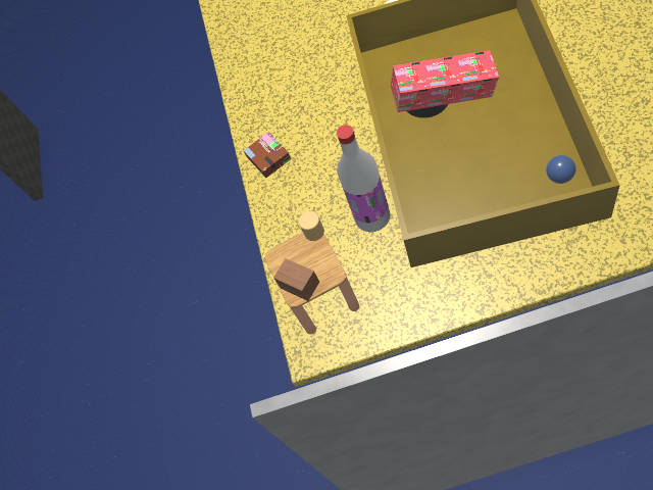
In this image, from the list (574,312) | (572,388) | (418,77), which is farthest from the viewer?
(418,77)

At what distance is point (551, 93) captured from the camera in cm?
155.1

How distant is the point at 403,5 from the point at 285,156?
0.434 m

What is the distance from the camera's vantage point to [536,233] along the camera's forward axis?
4.582 ft

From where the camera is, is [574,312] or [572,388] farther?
[572,388]

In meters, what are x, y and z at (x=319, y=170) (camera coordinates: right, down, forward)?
(-0.015, -0.165, 1.593)

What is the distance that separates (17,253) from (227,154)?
841 mm

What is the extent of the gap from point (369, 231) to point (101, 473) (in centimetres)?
123.5

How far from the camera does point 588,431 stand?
1744 mm

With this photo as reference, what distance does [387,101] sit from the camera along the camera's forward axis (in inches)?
64.47

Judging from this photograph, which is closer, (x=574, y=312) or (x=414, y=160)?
(x=574, y=312)

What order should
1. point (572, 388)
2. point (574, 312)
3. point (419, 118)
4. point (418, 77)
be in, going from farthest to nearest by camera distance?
point (419, 118) → point (418, 77) → point (572, 388) → point (574, 312)

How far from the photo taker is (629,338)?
1175 mm

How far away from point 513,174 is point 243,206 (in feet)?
3.964

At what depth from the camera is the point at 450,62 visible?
1498 mm

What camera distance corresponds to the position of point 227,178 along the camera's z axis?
255.4cm

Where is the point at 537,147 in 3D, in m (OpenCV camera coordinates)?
(0.440, -0.204, 1.497)

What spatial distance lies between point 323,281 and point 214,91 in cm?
165.6

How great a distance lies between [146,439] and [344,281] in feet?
3.823

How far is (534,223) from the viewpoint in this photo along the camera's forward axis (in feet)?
4.459

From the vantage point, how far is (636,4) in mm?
1615

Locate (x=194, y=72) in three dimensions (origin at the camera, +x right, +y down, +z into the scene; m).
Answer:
(-0.522, -0.679, 2.829)
